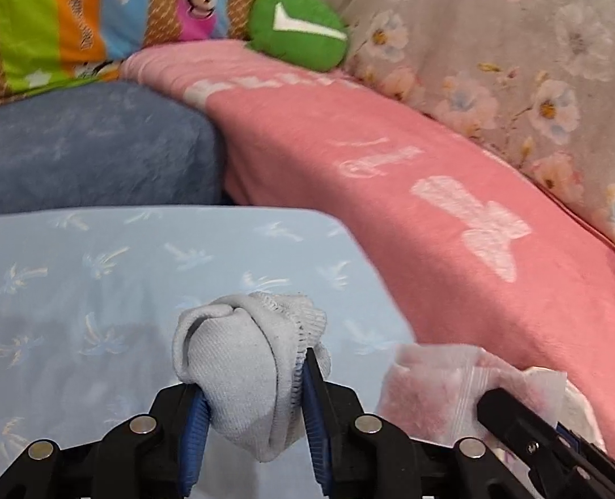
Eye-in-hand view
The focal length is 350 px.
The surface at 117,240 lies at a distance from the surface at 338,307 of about 0.250 m.
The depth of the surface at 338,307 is 0.365 m.
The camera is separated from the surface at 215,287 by 0.333 m.
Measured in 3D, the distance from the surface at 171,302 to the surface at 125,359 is 0.073 m.
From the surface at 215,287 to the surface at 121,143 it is 0.388 m.
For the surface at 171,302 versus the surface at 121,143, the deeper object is the surface at 121,143.
